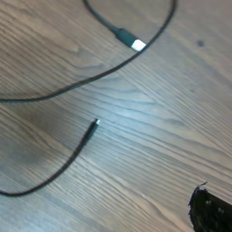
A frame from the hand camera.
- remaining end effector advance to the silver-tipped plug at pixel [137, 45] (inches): 9.6
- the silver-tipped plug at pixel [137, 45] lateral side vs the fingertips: right
